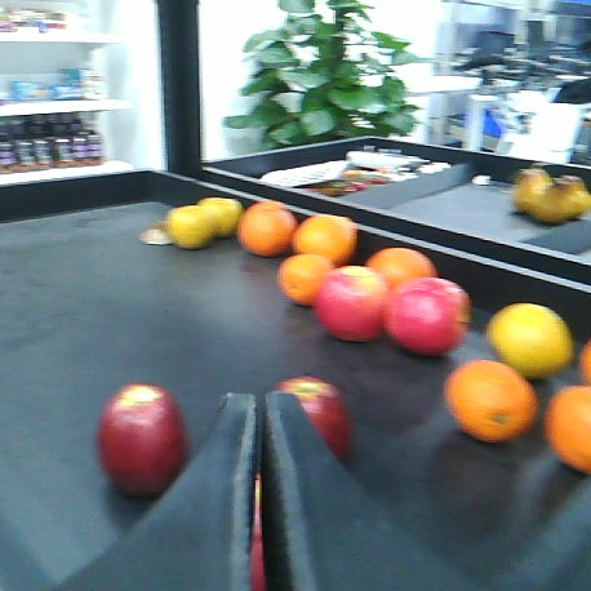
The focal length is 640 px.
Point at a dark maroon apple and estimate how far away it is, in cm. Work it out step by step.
Pixel: (320, 399)
Edge pixels: (297, 377), (352, 440)
Size in pixels = sqrt((352 - 297)^2 + (440 - 377)^2) = 84 px
Physical size ≈ 6.9 cm
Distance = focal length * physical size / size in pixels = 640 * 6.9 / 84 = 52.6 cm
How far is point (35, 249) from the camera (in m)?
1.135
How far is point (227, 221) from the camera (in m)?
1.191
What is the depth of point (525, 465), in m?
0.574
